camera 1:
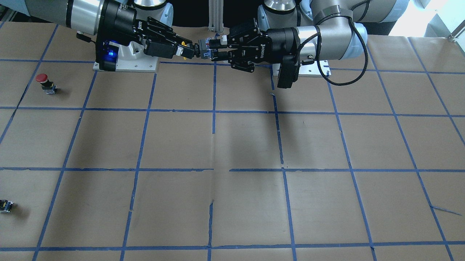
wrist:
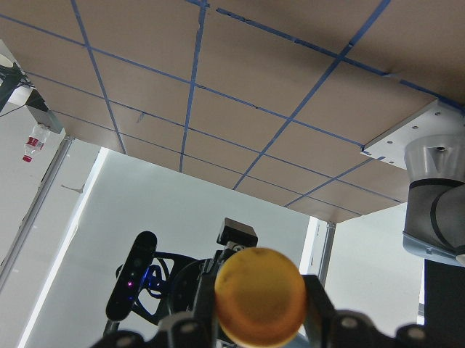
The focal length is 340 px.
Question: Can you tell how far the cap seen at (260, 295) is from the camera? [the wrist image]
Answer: 0.141 meters

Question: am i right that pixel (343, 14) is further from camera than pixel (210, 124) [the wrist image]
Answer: No

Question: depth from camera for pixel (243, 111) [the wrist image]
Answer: 0.813 meters

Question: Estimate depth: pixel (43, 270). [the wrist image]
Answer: 2.204 meters

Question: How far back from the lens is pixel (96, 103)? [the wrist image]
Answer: 0.977 meters

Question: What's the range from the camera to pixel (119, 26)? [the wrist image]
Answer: 0.639 meters

